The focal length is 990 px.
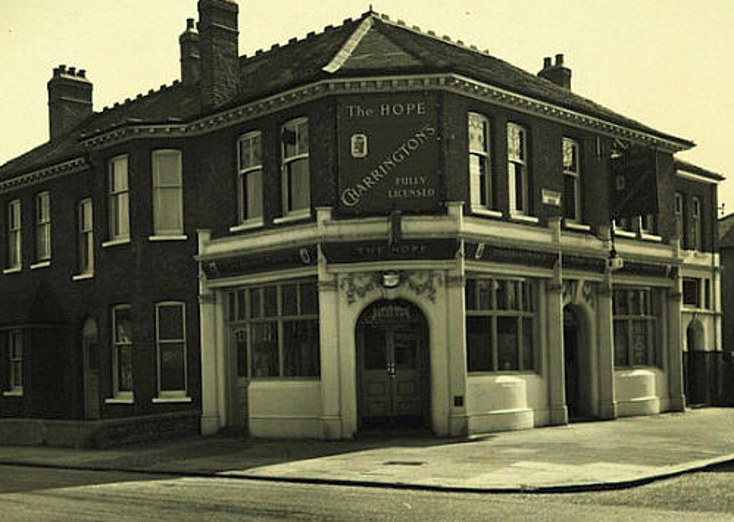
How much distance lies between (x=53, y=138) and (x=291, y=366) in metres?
17.4

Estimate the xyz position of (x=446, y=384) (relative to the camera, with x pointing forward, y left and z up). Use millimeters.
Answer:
(21118, -1693, -2635)

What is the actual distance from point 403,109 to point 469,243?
3.24 metres

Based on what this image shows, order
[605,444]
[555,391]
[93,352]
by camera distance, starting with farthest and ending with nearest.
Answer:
[93,352], [555,391], [605,444]

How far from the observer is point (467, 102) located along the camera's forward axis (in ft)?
72.1

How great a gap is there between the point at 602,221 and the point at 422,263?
6.97m

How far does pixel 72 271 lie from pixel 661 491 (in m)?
19.7

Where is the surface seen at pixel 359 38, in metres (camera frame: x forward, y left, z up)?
(23.79, 0.18, 5.36)

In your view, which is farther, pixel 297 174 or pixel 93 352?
pixel 93 352

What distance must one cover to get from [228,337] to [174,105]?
767cm

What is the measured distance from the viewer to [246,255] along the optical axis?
23.3 metres

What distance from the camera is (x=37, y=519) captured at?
12.3 meters

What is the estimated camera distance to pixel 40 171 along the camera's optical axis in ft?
97.9

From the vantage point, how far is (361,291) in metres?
21.3

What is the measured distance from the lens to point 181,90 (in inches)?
1168

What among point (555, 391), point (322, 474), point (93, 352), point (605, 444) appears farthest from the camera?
point (93, 352)

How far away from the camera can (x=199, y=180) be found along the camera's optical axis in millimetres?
25121

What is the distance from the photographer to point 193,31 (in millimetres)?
29903

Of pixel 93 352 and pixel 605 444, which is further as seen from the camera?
pixel 93 352

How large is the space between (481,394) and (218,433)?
6.59 meters

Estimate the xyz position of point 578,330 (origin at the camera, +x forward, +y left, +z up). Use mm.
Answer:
(25634, -5467, -1785)

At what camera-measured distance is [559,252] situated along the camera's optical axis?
2407 cm

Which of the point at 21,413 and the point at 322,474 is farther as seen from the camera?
the point at 21,413
